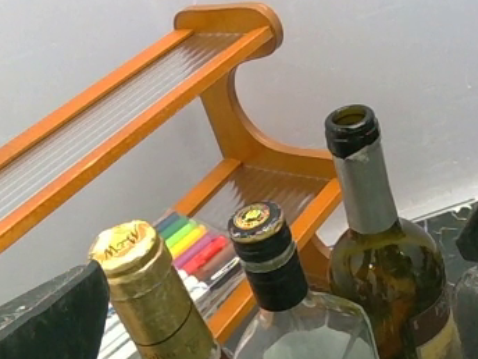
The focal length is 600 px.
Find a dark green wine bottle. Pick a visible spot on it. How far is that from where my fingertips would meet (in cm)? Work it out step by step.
Where the fingertips would meet: at (276, 282), depth ≈ 14.9 cm
Dark green wine bottle: at (385, 256), depth ≈ 35.0 cm
Forward = object depth - fingertip depth = 35.0 - 14.9 = 20.1 cm
Right of the fingertips ≈ 6.0 cm
Down from the fingertips ≈ 0.9 cm
Total distance = √(forward² + right² + down²) = √(20.1² + 6.0² + 0.9²) = 21.0 cm
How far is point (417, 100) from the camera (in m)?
0.643
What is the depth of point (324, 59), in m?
0.604
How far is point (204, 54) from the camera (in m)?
0.460
